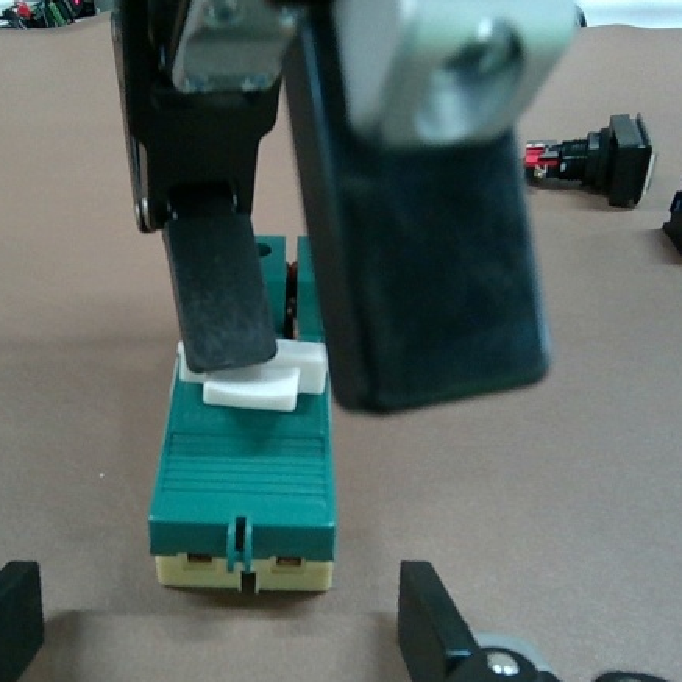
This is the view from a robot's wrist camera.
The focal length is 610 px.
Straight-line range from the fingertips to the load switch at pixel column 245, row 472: 1.7 inches.
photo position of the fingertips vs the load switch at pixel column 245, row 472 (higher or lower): Lower.
